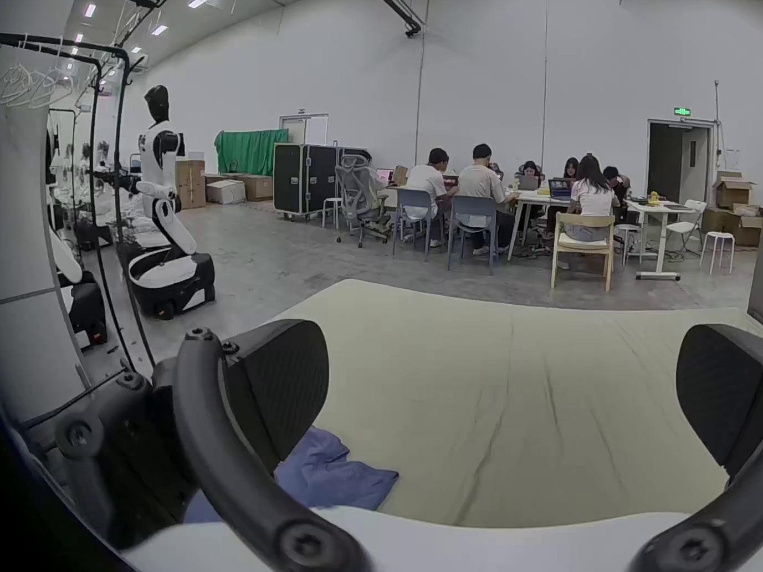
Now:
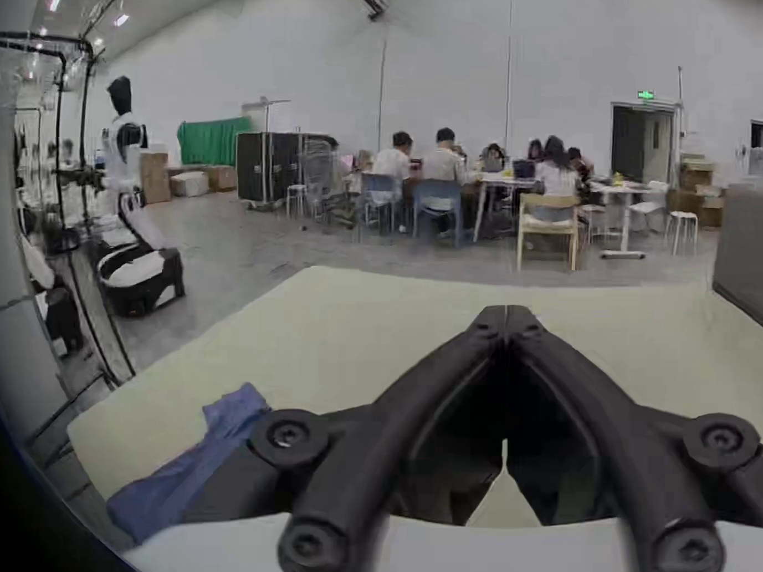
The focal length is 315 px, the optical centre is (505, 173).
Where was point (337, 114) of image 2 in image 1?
[374, 128]
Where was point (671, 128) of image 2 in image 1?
[708, 145]
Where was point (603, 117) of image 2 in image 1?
[640, 135]
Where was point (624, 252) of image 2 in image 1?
[659, 273]
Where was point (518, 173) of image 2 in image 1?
[554, 192]
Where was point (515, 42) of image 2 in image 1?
[551, 59]
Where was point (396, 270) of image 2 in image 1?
[430, 285]
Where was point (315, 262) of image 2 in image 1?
[349, 275]
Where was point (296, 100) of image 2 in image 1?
[333, 114]
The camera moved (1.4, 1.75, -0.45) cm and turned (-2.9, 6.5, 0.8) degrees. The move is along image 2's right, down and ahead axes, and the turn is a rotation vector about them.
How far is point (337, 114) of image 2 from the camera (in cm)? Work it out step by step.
Match in image 1: (374, 128)
Lens distortion: too large to triangulate
Depth ≈ 606.7 cm
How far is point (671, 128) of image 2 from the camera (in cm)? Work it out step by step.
Match in image 1: (708, 145)
Lens distortion: too large to triangulate
Depth ≈ 615.8 cm
